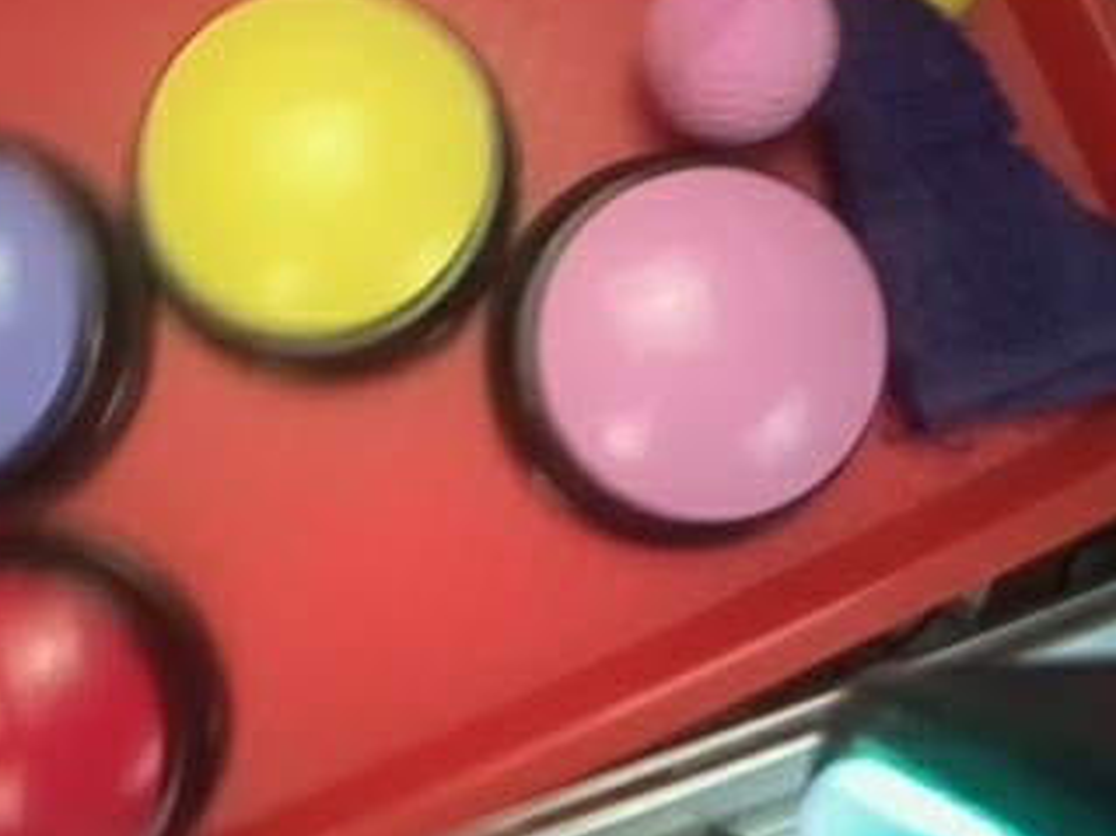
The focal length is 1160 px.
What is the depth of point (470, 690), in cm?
26.5
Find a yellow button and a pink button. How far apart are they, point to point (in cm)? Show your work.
Yellow button: pixel (320, 152), depth: about 23.0 cm
Pink button: pixel (701, 316), depth: about 23.2 cm
Difference in the image plane: about 8.3 cm
Depth difference = 23.2 - 23.0 = 0.2 cm
Total distance = sqrt(difference in the image plane^2 + depth difference^2) = sqrt(8.3^2 + 0.2^2) = 8.3 cm
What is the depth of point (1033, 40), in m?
0.267
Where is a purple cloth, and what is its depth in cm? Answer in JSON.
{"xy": [1026, 302], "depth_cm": 24.8}
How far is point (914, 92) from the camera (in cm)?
24.8
